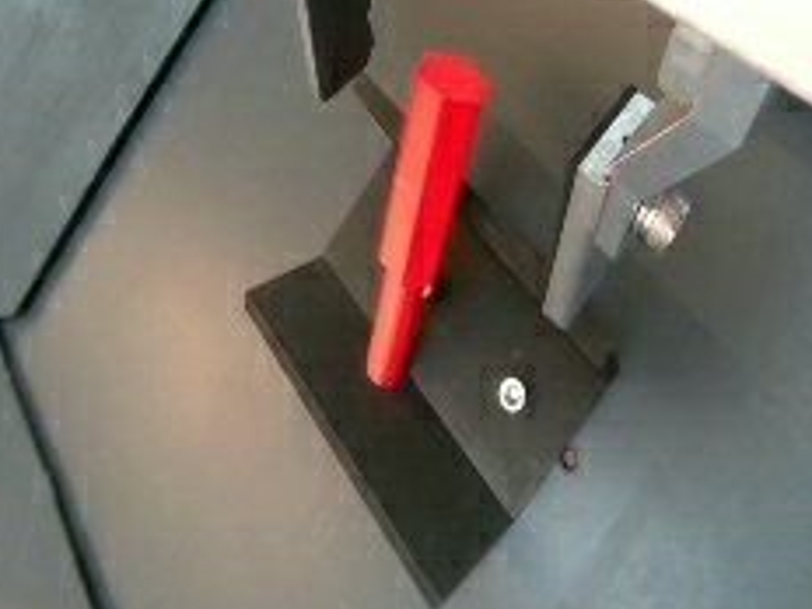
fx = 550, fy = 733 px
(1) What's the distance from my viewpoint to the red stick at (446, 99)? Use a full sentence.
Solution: The z-distance from the camera to the red stick at (446, 99) is 15.0 centimetres.
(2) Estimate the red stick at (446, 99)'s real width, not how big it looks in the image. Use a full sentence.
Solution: The true width of the red stick at (446, 99) is 1.9 centimetres.
